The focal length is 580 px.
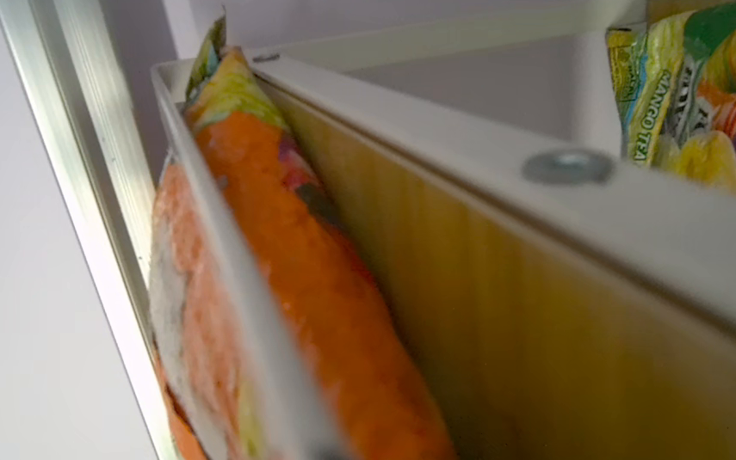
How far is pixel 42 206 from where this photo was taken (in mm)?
214

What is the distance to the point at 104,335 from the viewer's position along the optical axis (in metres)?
0.235

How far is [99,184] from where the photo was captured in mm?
192

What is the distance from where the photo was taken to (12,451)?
0.235 m

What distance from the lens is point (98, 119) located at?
0.187 meters

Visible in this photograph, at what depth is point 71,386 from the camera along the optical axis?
23.6 centimetres

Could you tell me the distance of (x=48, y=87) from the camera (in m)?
0.179

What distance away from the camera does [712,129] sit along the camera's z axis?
0.649 ft

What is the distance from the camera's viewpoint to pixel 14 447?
9.24 inches
